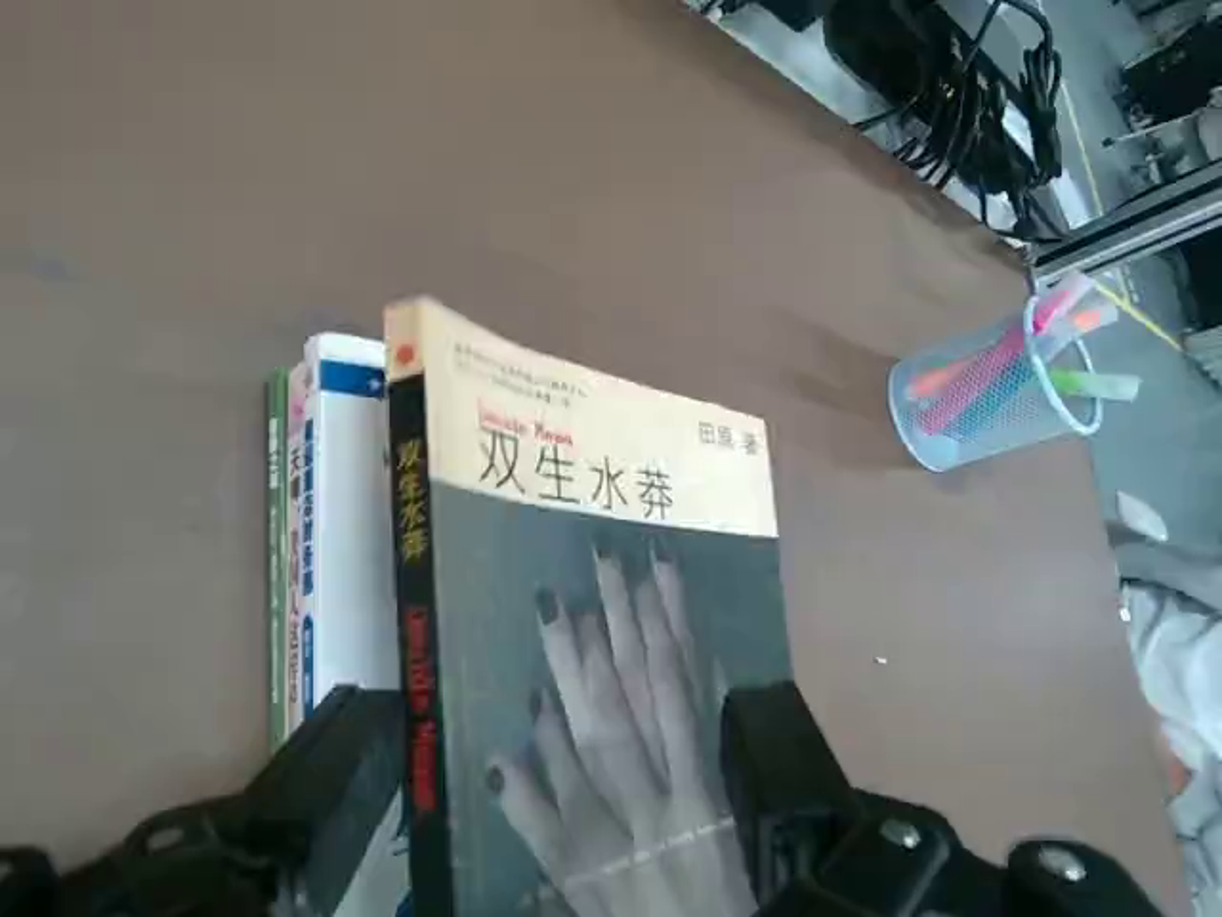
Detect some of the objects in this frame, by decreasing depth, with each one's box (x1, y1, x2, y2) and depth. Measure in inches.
1. black cable bundle: [855, 0, 1062, 241], 24.2 in
2. mesh pen holder: [888, 298, 1102, 472], 17.6 in
3. white book: [300, 332, 401, 716], 7.7 in

